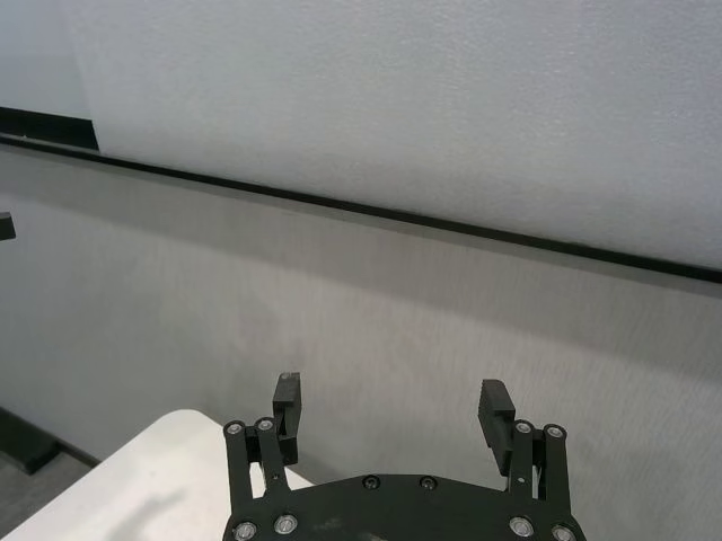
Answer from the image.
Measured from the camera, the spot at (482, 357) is 53.1 centimetres away.
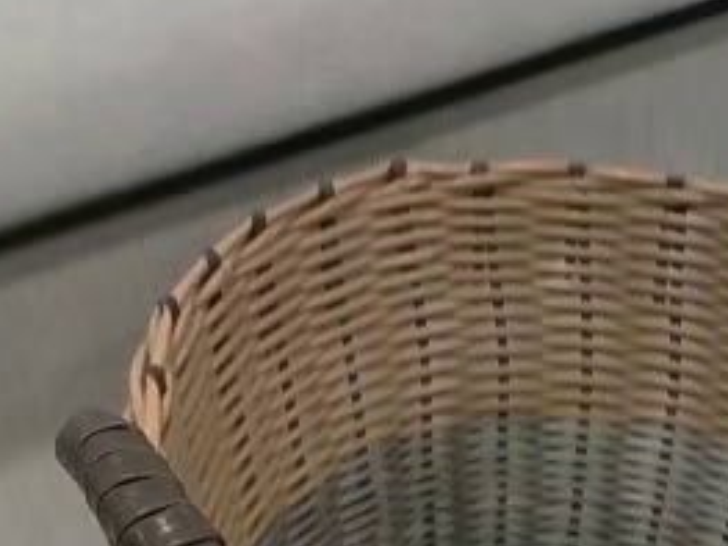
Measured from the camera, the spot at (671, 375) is 48.7 centimetres away.
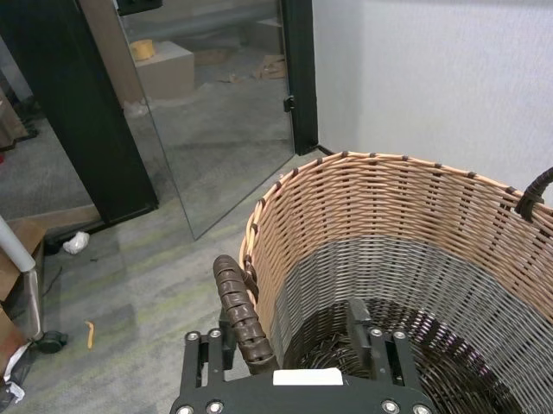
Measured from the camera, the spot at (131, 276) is 150.6 centimetres away.
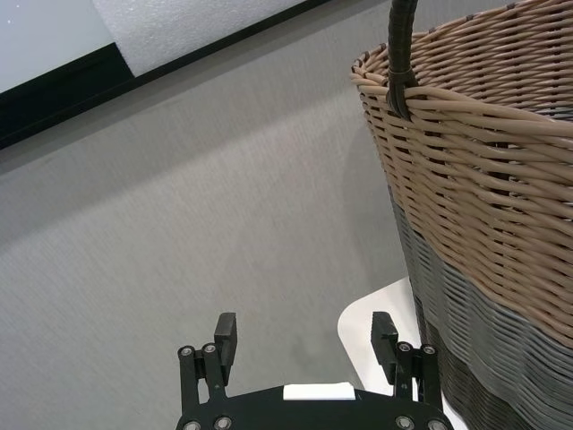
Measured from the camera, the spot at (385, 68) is 38.7 centimetres away.
